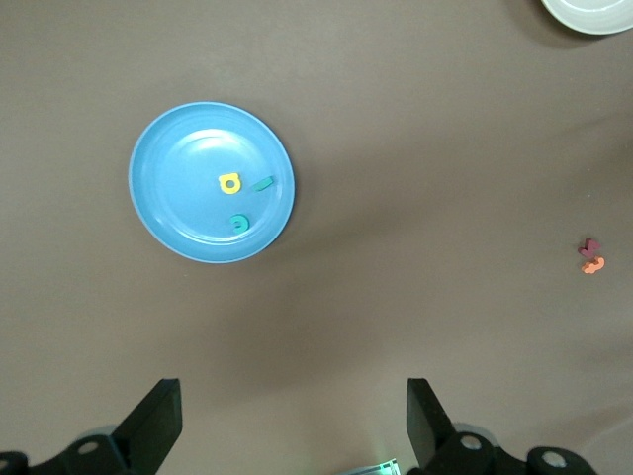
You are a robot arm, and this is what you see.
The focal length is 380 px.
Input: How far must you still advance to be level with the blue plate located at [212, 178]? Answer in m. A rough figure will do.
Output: 0.33 metres
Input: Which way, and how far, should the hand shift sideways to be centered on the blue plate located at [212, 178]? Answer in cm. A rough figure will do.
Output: left 12 centimetres
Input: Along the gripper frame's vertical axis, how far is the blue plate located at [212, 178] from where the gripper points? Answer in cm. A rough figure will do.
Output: up 11 centimetres
